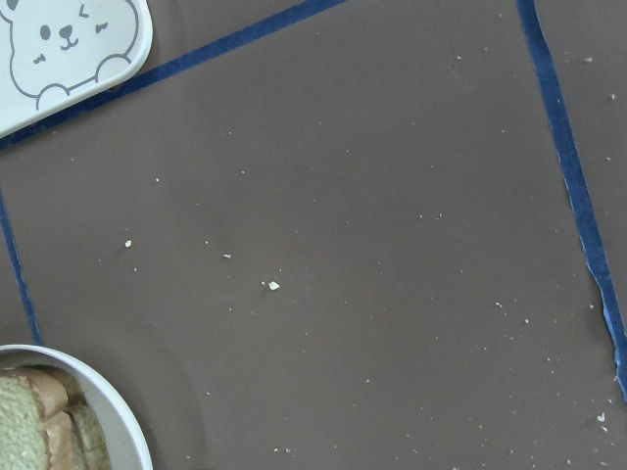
Given the point at (448, 383) and the point at (121, 88), return the one closer to the camera.
=> point at (448, 383)
How far does the camera sit from the point at (17, 114), in cm? Just the number.
=> 34.3
How far into the scene is the point at (98, 372), counting from the camera, in cm? Just the number.
=> 34.7
What's the camera depth reading for the point at (176, 346), in cm? Just the number.
=> 32.6
Distance of the point at (370, 232) from camera < 20 cm?
=> Nope.
At what distance from the camera does the point at (63, 241) appear, in cm? Just the number.
=> 34.5
